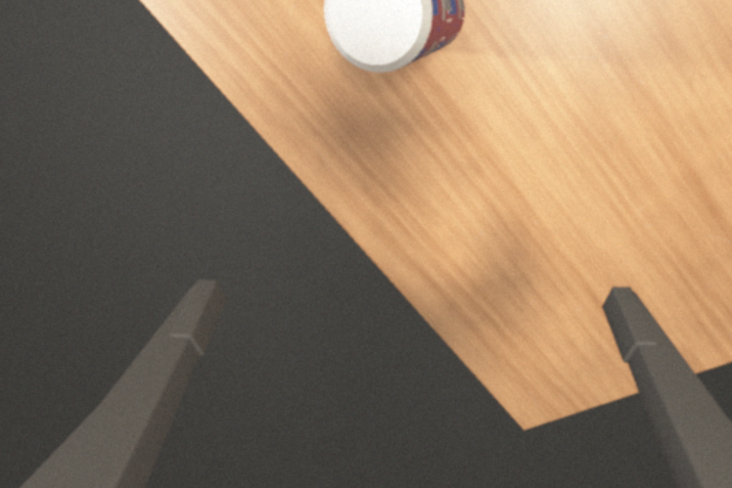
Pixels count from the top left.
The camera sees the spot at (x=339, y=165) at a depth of 38 cm.
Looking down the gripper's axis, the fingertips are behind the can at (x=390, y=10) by 13 cm.
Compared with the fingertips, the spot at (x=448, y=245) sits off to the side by 3 cm right.
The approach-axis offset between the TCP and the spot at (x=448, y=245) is 19 cm.
